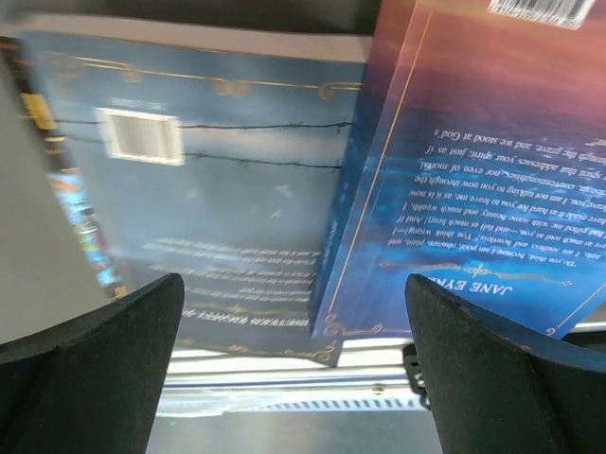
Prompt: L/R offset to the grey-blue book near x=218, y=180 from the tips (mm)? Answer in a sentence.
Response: To line the gripper up with the grey-blue book near x=218, y=180, it needs to move 34mm to the left.

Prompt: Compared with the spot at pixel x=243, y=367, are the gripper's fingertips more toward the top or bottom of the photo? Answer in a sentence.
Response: The gripper's fingertips are nearer the top of the photo than the spot at pixel x=243, y=367.

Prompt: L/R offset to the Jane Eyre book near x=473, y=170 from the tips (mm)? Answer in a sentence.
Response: To line the gripper up with the Jane Eyre book near x=473, y=170, it needs to move 68mm to the right.

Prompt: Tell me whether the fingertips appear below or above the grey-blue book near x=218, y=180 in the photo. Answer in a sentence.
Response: In the photo, the fingertips are below the grey-blue book near x=218, y=180.

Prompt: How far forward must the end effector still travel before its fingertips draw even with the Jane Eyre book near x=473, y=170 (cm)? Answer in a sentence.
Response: To be level with the Jane Eyre book near x=473, y=170, the gripper must still advance 2.5cm.

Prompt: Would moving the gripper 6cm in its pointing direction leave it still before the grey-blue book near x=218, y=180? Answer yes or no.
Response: no

